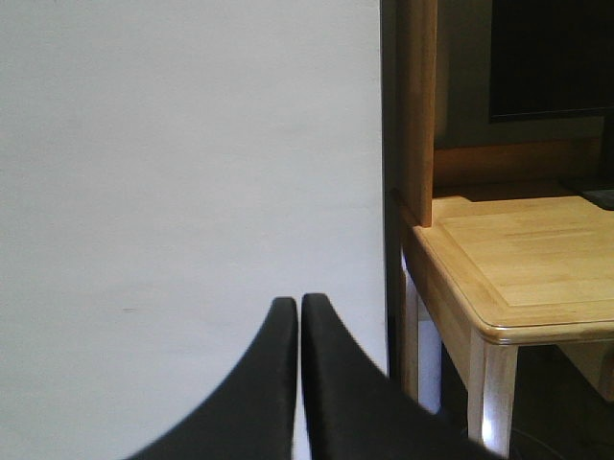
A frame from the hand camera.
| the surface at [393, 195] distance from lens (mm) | 959 |
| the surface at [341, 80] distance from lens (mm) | 723 |
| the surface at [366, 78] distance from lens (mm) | 720 |
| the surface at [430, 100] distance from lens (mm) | 744 |
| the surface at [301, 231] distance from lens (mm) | 809 |
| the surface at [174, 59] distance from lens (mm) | 717 |
